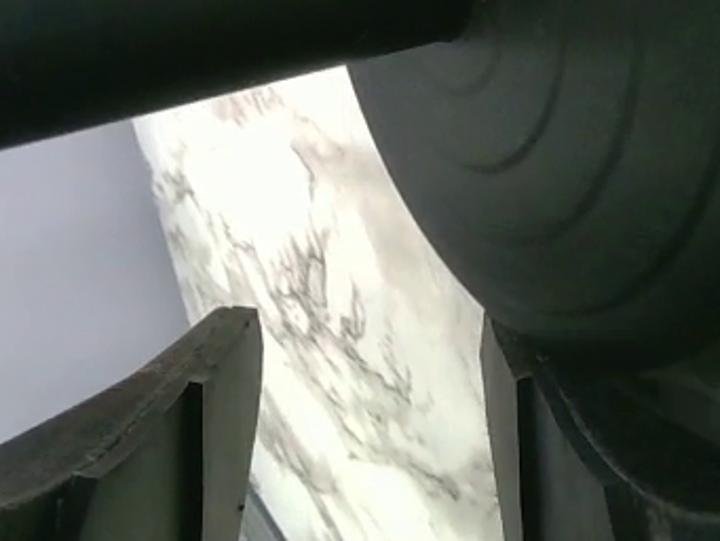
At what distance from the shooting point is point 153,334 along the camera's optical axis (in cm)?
67.3

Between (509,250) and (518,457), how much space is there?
1.10 inches

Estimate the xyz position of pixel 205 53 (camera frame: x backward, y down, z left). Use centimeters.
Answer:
(-8.6, -2.2, 1.6)

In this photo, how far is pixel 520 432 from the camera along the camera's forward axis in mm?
110

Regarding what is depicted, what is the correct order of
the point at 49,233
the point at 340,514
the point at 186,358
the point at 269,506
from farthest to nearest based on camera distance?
1. the point at 49,233
2. the point at 269,506
3. the point at 340,514
4. the point at 186,358

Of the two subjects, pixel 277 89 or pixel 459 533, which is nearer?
pixel 459 533

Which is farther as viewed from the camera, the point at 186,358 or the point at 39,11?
the point at 186,358

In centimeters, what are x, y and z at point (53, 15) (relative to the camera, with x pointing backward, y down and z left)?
(-7.9, -2.4, 2.9)

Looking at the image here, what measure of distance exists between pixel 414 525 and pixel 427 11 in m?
0.189

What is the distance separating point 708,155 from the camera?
0.242 ft

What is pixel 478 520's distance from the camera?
201 millimetres

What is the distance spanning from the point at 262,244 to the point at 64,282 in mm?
369

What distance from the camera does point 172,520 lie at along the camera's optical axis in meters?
0.097

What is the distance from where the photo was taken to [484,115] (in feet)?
0.353

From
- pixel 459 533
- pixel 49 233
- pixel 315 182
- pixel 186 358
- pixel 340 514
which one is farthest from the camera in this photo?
pixel 49 233

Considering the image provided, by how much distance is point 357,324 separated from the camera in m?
0.242

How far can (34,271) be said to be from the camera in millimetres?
636

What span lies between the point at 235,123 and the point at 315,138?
91 millimetres

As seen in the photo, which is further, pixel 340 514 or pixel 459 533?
pixel 340 514

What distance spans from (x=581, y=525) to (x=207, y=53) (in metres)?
0.059

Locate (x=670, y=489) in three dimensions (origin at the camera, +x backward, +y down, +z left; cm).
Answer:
(-6.9, 1.8, -2.6)

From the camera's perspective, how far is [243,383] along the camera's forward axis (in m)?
0.136
